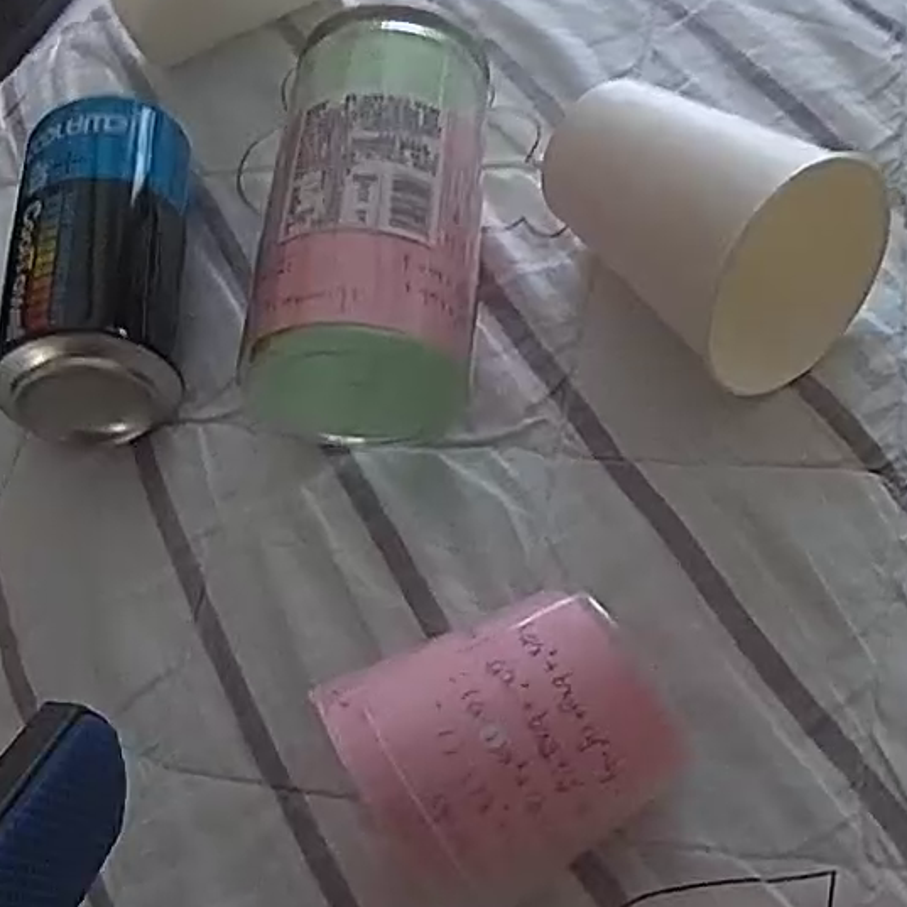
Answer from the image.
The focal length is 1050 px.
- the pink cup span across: 6.4 cm
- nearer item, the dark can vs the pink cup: the pink cup
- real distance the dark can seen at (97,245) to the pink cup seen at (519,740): 20.7 cm
